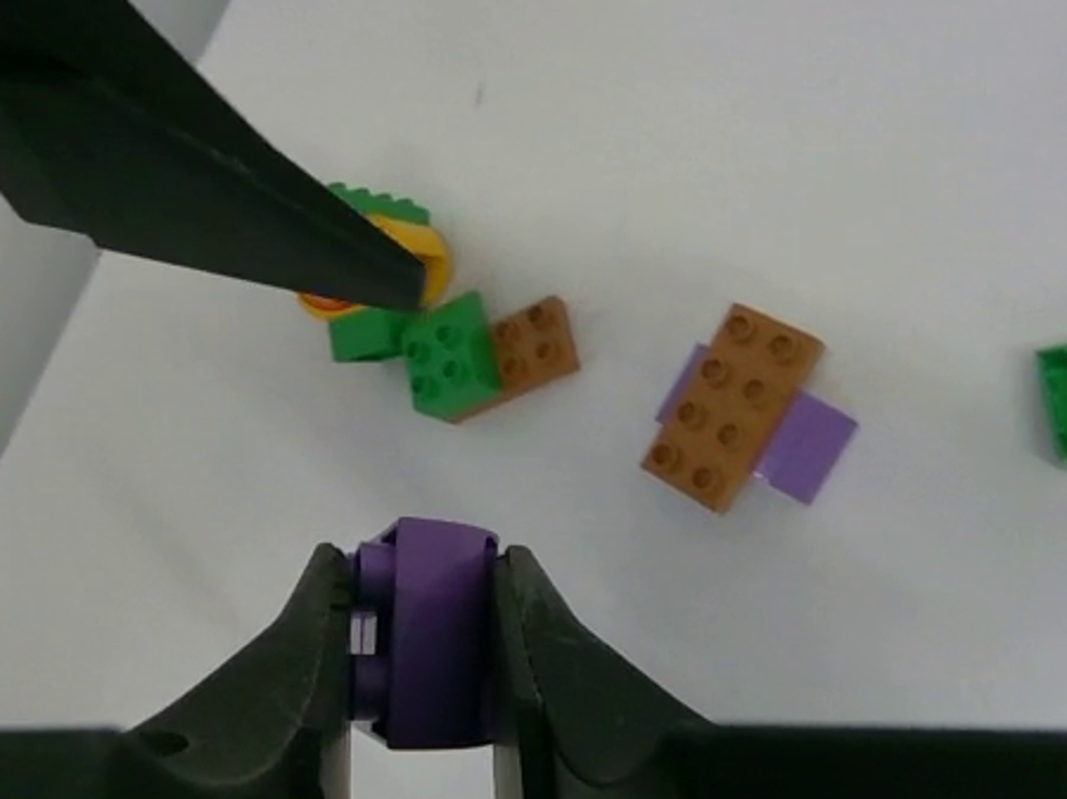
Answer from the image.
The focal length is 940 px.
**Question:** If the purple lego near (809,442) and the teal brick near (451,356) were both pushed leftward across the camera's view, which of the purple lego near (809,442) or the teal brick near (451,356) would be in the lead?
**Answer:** The teal brick

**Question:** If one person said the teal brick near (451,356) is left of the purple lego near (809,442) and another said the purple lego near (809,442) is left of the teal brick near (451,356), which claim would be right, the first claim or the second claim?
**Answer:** The first claim

